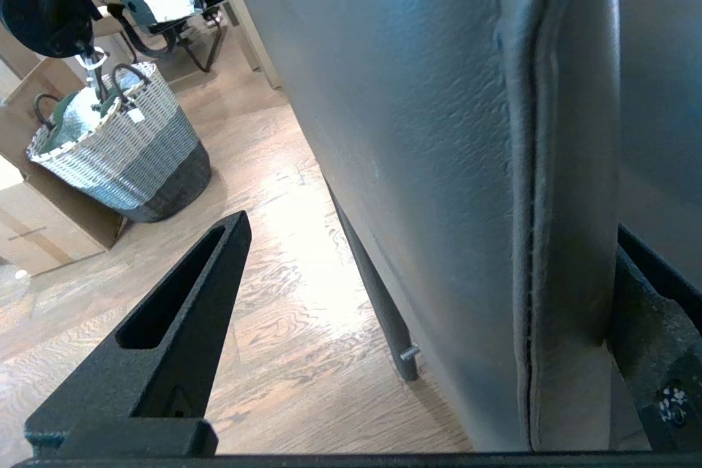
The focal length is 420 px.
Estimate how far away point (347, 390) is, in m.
0.818
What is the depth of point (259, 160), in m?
1.464
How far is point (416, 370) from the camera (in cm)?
75.1
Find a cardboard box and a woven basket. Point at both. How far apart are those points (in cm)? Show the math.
Cardboard box: pixel (26, 216), depth ~ 122.0 cm
Woven basket: pixel (136, 164), depth ~ 124.0 cm
Gap across the image ~ 35.0 cm
Depth gap = 124.0 - 122.0 = 2.0 cm
Distance = sqrt(gap across the image**2 + depth gap**2) = sqrt(35.0**2 + 2.0**2) = 35.1 cm
